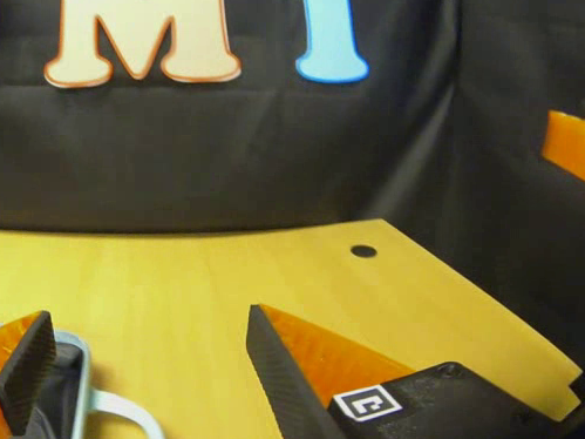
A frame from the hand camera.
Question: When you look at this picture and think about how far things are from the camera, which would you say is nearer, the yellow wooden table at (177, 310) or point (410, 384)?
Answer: Point (410, 384) sits closer.

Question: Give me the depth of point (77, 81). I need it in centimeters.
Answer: Estimated at 50.1cm.

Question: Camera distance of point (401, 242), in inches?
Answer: Depth: 30.5in.

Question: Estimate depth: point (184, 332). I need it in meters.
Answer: The depth is 0.453m.

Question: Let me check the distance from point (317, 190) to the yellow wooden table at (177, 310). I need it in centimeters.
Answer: Best guess: 41.1cm.

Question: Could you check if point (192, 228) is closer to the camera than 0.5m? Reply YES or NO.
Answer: NO

